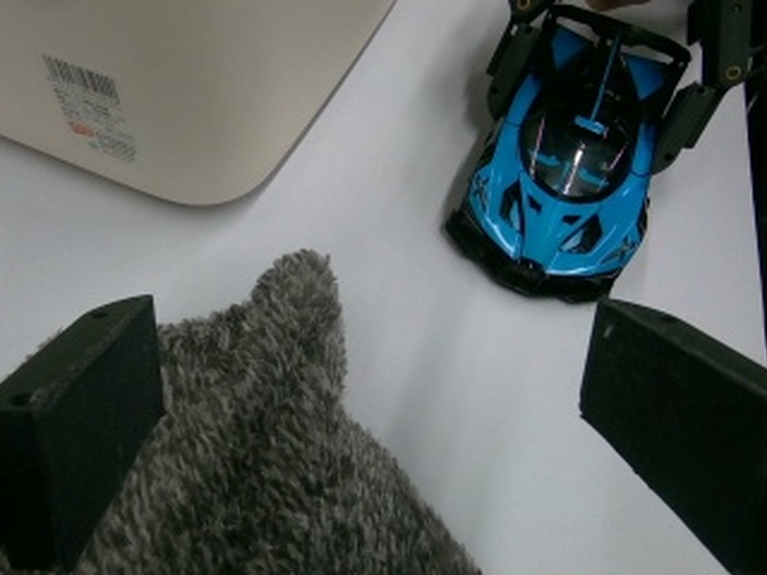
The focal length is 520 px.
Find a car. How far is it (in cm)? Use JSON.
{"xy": [547, 221], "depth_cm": 19.1}
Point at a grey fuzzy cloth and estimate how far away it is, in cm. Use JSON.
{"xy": [267, 489], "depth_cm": 11.2}
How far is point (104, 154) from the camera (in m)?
0.187
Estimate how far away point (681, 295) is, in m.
0.205
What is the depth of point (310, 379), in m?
0.129
